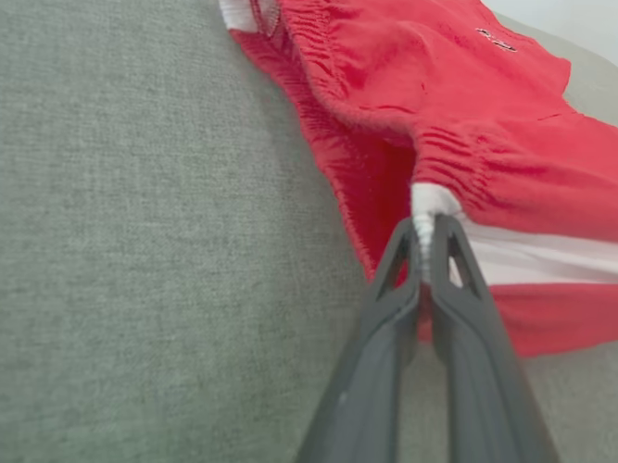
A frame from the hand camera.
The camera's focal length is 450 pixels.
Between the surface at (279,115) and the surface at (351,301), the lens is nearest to the surface at (351,301).
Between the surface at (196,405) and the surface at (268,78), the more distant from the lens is the surface at (268,78).
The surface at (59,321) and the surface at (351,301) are 8.4 cm apart.
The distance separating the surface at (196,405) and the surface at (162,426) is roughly 0.9 cm.
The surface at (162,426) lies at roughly 12.5 cm from the camera.
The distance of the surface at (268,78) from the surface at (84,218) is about 10.2 cm.
